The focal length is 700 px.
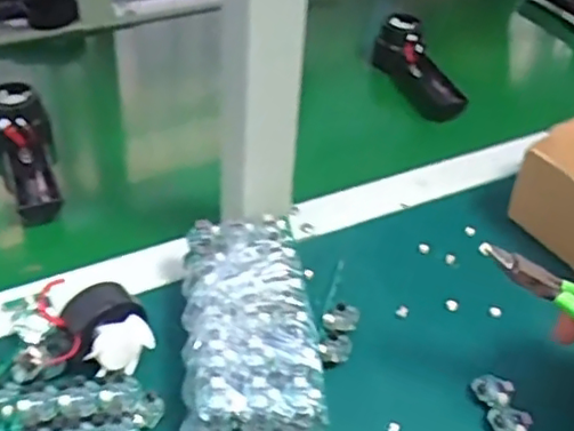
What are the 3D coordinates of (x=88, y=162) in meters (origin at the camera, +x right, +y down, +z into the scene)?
(-0.284, -0.075, 0.999)

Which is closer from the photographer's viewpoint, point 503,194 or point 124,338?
point 124,338

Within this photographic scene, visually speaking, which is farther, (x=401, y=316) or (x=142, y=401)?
(x=401, y=316)

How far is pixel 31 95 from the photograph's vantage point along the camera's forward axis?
0.63 meters

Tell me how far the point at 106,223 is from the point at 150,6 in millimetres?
375

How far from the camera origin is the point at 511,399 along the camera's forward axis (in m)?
0.45

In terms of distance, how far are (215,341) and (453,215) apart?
0.26 m

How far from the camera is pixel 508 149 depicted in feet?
2.19

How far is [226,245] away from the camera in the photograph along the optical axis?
0.49 metres

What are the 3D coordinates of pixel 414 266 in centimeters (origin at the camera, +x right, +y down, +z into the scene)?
(9.9, 4.0, 55.1)

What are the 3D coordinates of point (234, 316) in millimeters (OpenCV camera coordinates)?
(-33, 63, 442)

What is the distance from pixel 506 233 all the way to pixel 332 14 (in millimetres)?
523

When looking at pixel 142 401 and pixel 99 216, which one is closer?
pixel 142 401

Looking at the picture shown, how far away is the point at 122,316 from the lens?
45.0 cm

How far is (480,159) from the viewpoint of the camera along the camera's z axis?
26.29 inches

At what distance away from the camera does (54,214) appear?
0.56 meters

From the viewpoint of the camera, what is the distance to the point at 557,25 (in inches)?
38.59

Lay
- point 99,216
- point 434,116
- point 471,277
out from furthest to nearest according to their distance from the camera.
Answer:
point 99,216, point 434,116, point 471,277

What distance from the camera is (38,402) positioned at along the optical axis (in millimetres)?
412

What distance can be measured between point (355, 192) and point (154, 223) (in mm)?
525

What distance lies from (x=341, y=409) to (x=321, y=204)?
0.666 feet

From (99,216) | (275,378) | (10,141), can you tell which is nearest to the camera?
(275,378)

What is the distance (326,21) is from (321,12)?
16mm
